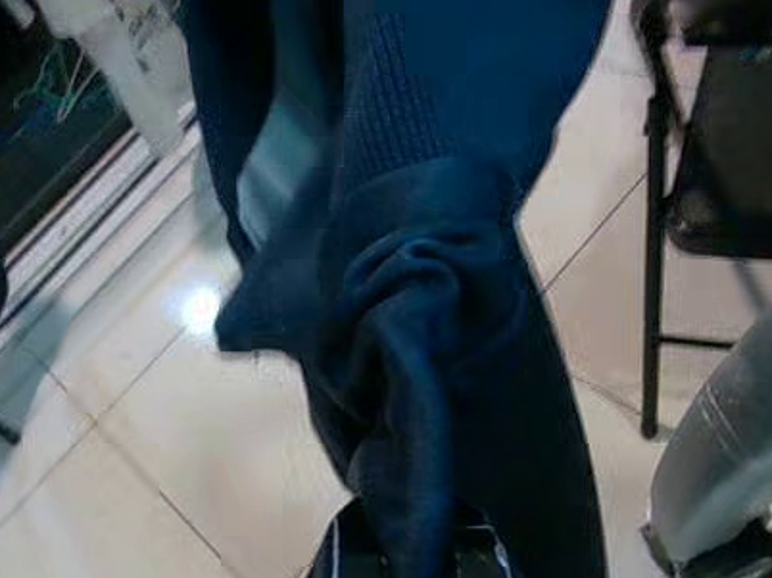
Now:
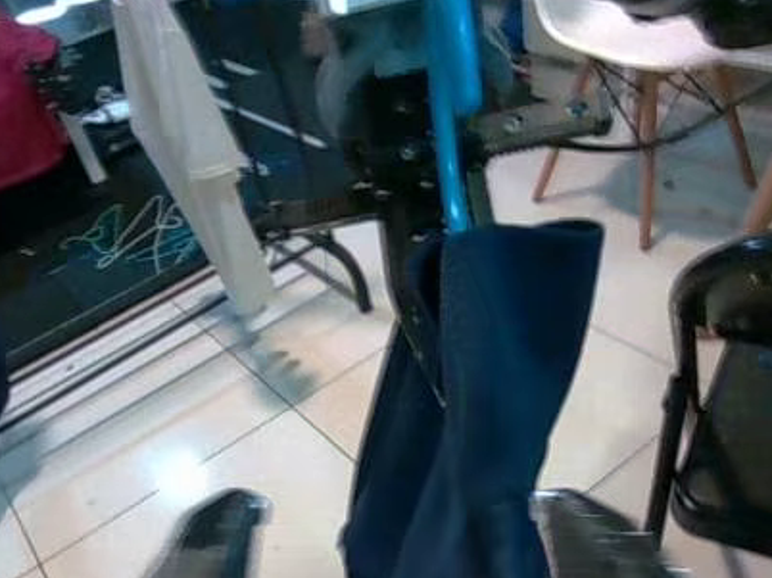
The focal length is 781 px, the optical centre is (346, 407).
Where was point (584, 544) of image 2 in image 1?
on the gripper
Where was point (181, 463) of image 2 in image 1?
[199, 296]
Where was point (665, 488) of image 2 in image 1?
[659, 215]
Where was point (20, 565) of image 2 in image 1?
[78, 427]
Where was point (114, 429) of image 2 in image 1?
[124, 281]
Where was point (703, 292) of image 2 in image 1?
[666, 0]
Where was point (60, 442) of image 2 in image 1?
[79, 305]
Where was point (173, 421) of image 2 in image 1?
[178, 259]
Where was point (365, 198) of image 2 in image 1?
moved
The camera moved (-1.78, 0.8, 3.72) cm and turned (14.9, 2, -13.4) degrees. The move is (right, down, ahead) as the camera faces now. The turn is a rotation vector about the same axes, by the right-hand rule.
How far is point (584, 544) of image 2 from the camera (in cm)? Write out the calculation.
Match in image 1: it moves with the camera, so can't triangulate
Estimated depth ≈ 9.2 cm
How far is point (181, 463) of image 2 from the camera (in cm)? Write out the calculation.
Match in image 1: (199, 296)
Lens distortion: small
Without the rotation = (199, 296) rotated by (-14.9, -2, 13.4) degrees = (178, 464)
Shift in x = 178 - 181 = -3 px, too small to triangulate
Estimated depth ≈ 138.8 cm
